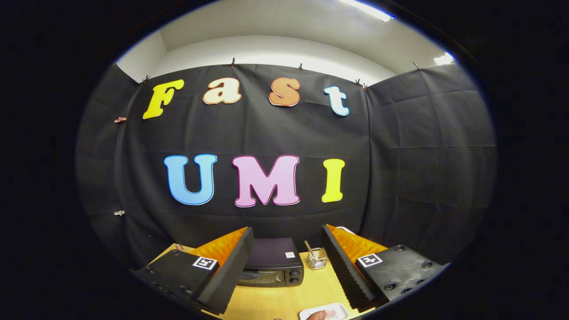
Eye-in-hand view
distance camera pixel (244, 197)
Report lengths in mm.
660 mm

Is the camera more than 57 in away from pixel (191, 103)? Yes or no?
No

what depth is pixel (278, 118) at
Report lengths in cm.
71.4 cm

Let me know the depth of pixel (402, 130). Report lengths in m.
0.660 m

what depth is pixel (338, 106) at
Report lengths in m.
0.806 m

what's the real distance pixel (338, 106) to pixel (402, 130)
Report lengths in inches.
18.2 in

